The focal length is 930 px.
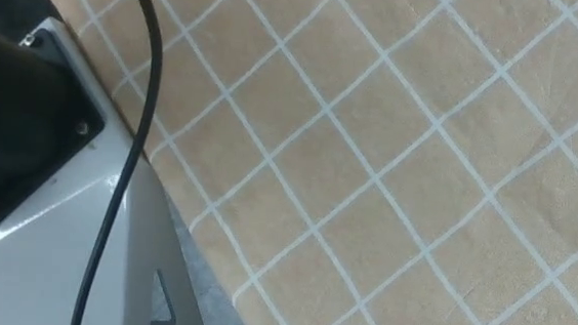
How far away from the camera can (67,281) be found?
1.715 ft

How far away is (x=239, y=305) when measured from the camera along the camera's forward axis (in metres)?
0.468

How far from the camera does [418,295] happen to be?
1.378 ft

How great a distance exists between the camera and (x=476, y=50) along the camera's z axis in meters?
0.443

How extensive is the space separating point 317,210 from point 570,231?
0.128 m

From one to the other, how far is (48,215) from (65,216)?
1.2 centimetres

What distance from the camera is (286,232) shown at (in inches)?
18.34

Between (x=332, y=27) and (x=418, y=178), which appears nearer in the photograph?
(x=418, y=178)

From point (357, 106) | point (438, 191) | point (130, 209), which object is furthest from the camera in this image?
point (130, 209)

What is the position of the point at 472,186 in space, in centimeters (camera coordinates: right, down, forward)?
(8.4, 1.0, 42.3)

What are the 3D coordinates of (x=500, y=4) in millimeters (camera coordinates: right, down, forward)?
(101, -76, 444)

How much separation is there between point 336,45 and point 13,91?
166mm

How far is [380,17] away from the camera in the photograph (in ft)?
1.558

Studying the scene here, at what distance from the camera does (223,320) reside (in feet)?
1.799

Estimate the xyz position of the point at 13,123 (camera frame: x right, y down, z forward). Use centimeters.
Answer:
(-13.9, -1.9, 51.3)

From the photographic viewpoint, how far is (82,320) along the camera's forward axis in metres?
0.516

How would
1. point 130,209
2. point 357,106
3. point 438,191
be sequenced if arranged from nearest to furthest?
point 438,191 → point 357,106 → point 130,209

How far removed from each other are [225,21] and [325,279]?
0.161m

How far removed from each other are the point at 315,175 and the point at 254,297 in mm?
68

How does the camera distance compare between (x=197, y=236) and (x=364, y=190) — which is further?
(x=197, y=236)

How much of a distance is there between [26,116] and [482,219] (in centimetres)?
24.9

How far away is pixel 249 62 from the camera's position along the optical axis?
50.8cm

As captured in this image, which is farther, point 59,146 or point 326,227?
point 59,146
